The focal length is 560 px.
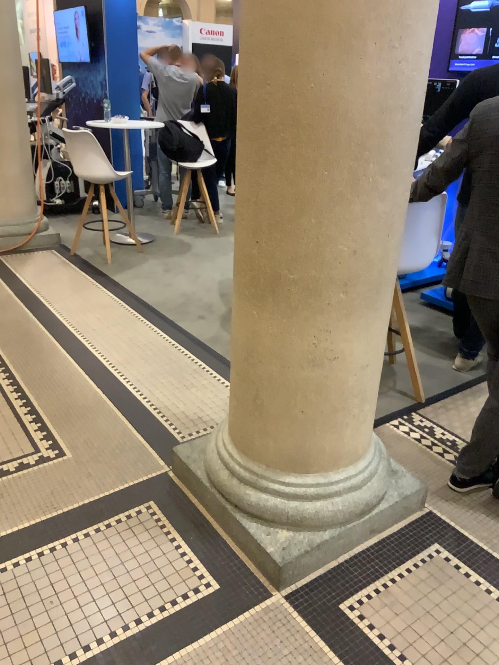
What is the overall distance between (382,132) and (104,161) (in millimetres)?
3606

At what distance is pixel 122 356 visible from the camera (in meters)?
3.22

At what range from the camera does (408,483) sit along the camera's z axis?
6.96ft

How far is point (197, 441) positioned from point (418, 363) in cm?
161

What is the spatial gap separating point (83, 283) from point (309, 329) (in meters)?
3.11

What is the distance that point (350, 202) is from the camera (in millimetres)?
1517

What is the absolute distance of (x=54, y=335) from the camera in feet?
11.3

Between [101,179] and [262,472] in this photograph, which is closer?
[262,472]

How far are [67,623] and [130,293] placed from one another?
2.82 m

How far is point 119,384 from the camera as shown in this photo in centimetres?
290

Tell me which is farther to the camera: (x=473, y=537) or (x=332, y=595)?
(x=473, y=537)

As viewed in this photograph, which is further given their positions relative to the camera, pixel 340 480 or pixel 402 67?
pixel 340 480

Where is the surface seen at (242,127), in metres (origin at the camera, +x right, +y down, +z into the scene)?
(-0.02, -0.57, 1.55)

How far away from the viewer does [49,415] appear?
261 centimetres

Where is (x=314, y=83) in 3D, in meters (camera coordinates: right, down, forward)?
(0.16, -0.62, 1.40)

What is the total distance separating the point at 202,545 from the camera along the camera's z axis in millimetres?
1926

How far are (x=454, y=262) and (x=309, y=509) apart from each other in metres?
1.02

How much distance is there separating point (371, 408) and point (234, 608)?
2.56ft

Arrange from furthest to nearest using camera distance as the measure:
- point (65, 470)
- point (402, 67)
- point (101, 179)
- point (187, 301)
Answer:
point (101, 179)
point (187, 301)
point (65, 470)
point (402, 67)

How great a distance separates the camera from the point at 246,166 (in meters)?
1.59

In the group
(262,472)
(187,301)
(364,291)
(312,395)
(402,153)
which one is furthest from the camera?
(187,301)

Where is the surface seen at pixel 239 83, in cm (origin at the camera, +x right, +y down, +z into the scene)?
(-3, -68, 153)

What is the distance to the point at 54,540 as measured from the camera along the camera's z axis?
1.93 meters
